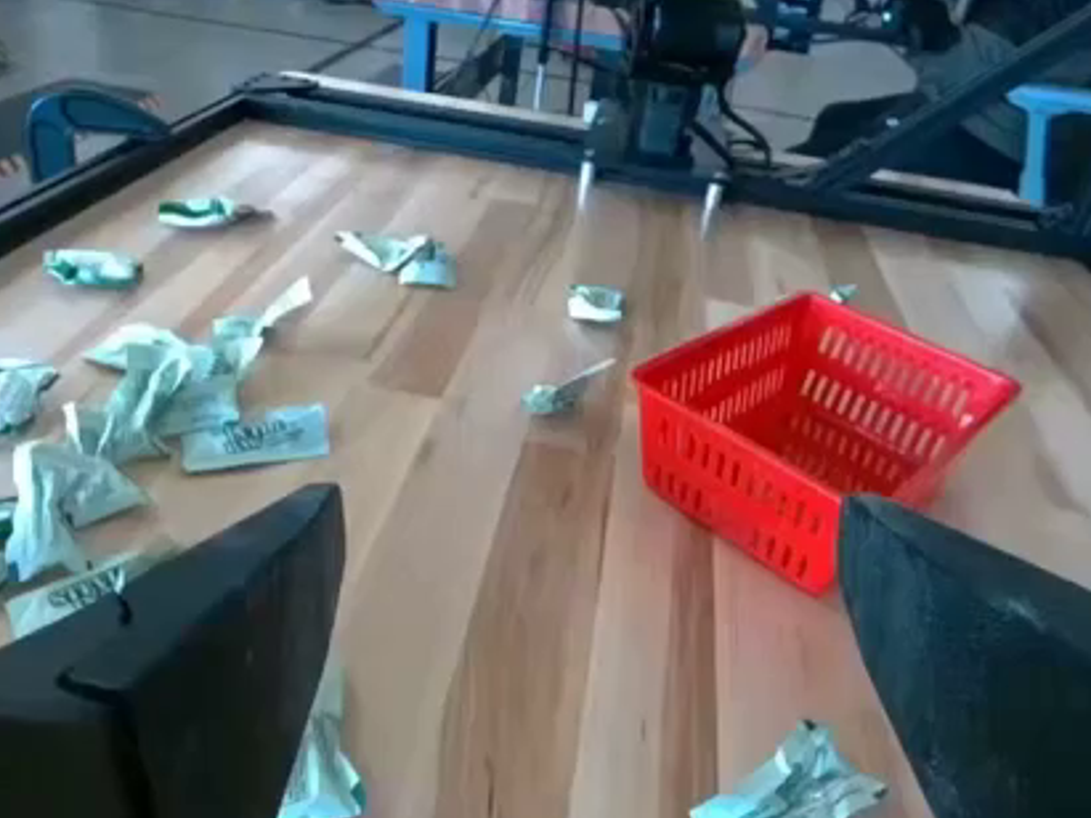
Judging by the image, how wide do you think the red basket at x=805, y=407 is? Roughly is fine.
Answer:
0.12 m
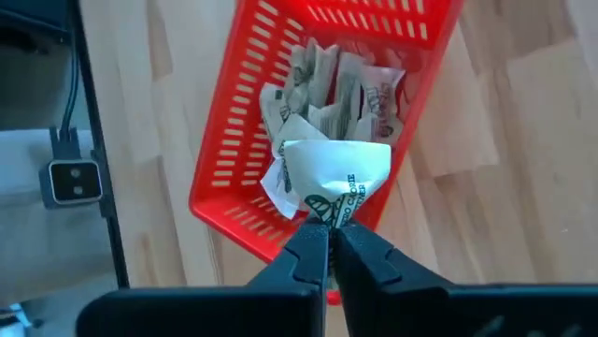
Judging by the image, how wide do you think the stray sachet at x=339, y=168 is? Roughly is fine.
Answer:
0.03 m
